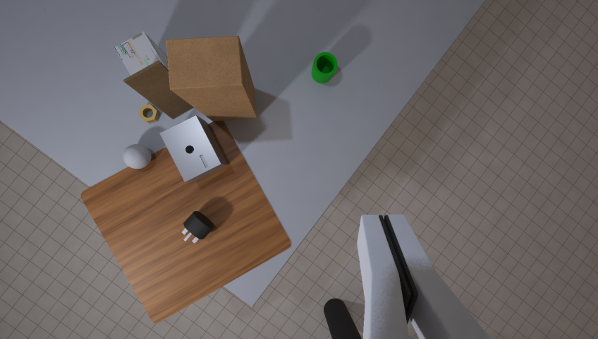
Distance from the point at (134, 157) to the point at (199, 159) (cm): 10.5
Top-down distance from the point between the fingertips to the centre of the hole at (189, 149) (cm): 18.3
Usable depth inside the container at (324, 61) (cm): 3.8
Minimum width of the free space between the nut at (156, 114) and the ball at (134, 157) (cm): 3.8
